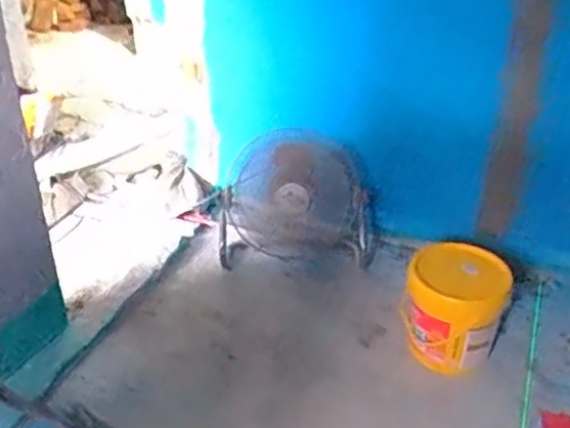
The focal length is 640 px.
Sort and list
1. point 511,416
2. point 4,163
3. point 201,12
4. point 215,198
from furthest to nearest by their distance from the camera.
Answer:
point 215,198 → point 201,12 → point 511,416 → point 4,163

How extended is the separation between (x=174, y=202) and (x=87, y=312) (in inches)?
24.80

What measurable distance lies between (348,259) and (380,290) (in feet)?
0.652

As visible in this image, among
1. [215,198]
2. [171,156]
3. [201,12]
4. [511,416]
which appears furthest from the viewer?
[171,156]

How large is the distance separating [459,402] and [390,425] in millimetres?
180

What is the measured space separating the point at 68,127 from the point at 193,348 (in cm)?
143.9

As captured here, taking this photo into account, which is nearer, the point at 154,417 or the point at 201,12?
the point at 154,417

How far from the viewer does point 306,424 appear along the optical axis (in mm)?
1474

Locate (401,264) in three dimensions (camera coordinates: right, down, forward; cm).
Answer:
(36.6, 15.9, 200.4)

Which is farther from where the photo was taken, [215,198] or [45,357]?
[215,198]

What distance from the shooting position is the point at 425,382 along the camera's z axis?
5.213 feet

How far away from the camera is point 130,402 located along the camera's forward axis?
1.570 meters

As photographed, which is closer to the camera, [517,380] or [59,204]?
[517,380]

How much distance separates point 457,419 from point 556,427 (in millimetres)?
251

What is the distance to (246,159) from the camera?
195.3 centimetres

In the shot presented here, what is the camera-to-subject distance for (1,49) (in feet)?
4.130

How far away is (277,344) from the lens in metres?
1.684

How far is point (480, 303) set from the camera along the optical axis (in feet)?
4.715

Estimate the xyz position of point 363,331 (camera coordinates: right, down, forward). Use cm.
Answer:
(22.1, 32.8, 178.7)

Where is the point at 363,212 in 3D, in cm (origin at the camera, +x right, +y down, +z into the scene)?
(24.0, -0.5, 194.3)

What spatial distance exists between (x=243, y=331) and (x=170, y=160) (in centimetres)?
90.5

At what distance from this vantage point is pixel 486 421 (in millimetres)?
1472

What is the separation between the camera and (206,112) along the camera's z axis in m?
2.035
